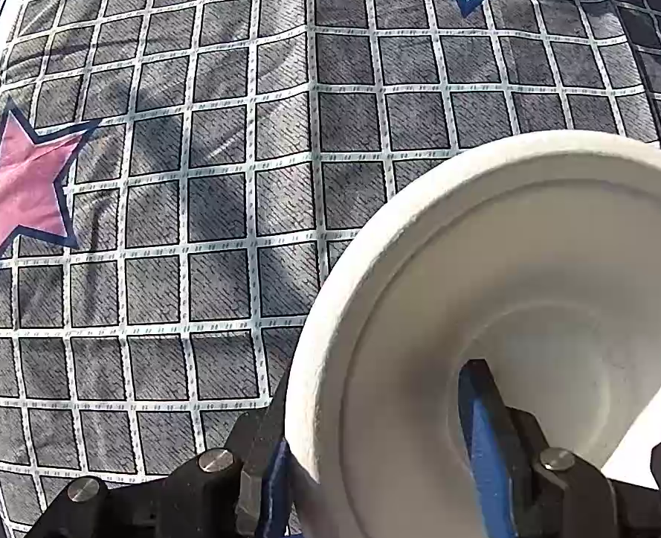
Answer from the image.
Which has the larger distance to the camera, the spot at (x=351, y=91) or the spot at (x=484, y=233)?
spot at (x=351, y=91)

Which has the larger distance to the camera, the spot at (x=578, y=92) or the spot at (x=272, y=507)?
spot at (x=578, y=92)

Which has the larger distance to the camera, the spot at (x=36, y=219) or the spot at (x=618, y=202)?
spot at (x=36, y=219)

What distance separates the spot at (x=36, y=219) from the spot at (x=351, y=91)? I need it in centimetres. Just the number.
21.0

